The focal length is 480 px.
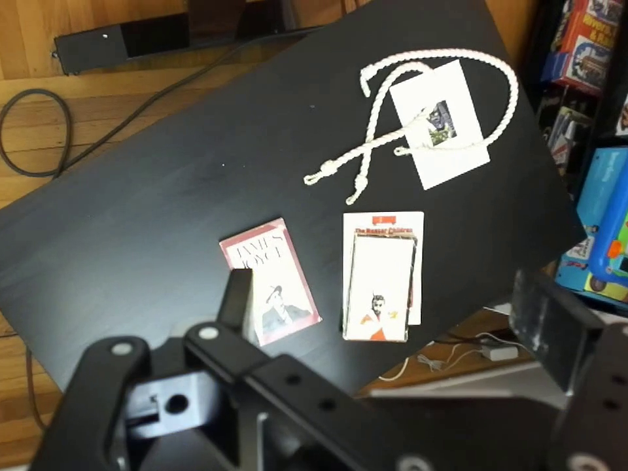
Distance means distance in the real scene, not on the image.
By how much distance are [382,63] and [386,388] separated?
3.016ft

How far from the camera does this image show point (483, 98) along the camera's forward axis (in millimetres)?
822

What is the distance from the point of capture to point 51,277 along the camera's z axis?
2.281 feet

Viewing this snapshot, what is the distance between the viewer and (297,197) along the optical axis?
0.77 meters

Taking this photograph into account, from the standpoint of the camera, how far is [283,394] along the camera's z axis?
0.09 meters

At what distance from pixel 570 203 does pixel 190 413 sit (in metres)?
0.92

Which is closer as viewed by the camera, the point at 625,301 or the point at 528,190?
the point at 528,190

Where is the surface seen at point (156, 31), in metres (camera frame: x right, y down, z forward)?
(-0.338, -0.439, 1.016)

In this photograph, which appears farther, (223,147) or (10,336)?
(10,336)

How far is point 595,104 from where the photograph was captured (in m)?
1.23

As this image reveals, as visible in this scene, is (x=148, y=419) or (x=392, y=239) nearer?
(x=148, y=419)

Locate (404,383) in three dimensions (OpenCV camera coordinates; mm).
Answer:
(252, 415, 1355)

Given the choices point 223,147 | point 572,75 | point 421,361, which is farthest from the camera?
point 421,361

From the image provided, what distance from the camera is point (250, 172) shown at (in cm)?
74.5

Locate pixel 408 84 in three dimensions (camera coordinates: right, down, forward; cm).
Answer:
(15.2, -24.5, 78.7)

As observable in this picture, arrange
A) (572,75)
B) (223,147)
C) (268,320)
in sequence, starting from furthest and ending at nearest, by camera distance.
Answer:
(572,75)
(268,320)
(223,147)

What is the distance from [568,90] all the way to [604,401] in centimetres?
131.7

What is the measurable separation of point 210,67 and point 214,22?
97 mm

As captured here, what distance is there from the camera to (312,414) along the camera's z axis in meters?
0.08

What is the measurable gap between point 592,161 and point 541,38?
16.30 inches

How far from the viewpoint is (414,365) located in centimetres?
135.3

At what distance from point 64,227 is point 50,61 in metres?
0.59

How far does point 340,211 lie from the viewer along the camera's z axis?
787 mm
